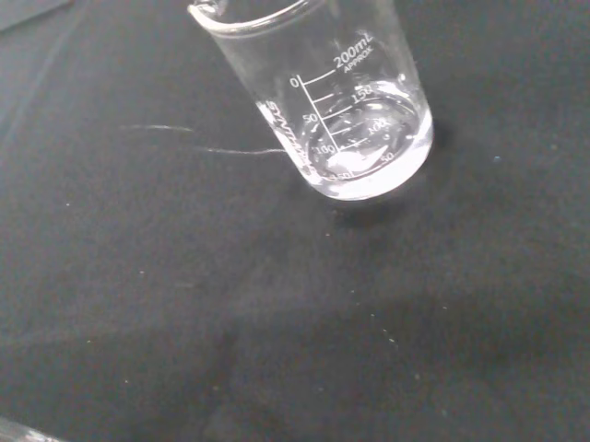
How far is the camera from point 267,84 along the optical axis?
8.21 inches

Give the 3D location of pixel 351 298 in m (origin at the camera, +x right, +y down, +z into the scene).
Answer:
(0.021, 0.031, 0.222)

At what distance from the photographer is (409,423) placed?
0.610 feet

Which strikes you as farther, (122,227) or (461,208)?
(122,227)

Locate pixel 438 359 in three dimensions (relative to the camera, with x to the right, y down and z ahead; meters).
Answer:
(0.048, 0.047, 0.194)

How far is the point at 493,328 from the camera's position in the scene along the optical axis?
193 mm

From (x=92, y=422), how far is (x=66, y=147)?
209 millimetres

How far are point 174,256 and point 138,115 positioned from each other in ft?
0.43

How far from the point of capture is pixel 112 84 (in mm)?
409

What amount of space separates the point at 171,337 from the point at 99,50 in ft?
0.96

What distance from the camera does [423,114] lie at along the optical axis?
0.795ft

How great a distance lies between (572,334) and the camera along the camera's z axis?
181 millimetres

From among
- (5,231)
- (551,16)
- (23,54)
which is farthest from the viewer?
(23,54)

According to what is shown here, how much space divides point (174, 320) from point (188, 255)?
35 mm

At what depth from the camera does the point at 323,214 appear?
0.25 meters

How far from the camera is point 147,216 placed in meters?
0.31

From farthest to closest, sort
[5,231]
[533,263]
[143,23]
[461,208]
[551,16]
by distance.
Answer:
[143,23]
[5,231]
[551,16]
[461,208]
[533,263]

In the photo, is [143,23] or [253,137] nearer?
[253,137]

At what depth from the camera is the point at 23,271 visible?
0.33 metres

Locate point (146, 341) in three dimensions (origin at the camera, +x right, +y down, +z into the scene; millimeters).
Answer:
(-68, 54, 256)

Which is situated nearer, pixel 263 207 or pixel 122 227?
pixel 263 207

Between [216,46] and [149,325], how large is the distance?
0.667 ft

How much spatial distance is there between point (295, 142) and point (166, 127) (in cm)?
14.4
